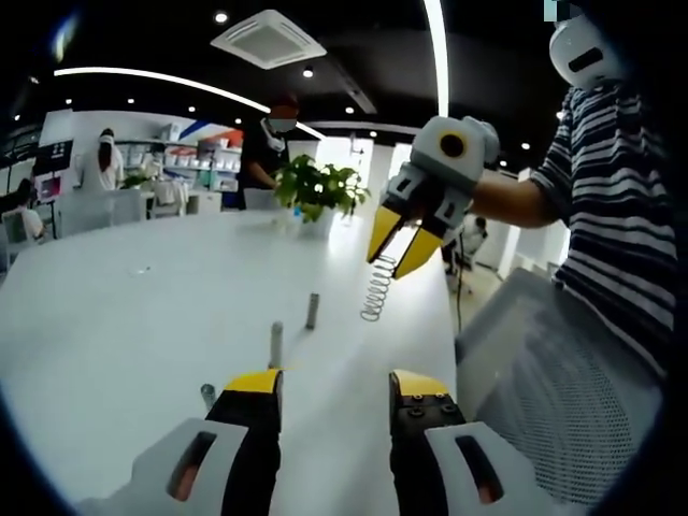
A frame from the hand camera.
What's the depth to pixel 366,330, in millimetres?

338

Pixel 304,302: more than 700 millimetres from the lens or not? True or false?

false

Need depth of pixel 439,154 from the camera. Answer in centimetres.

18.8

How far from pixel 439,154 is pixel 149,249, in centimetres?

68.0

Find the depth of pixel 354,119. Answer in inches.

172.4

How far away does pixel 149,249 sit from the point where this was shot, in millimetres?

462

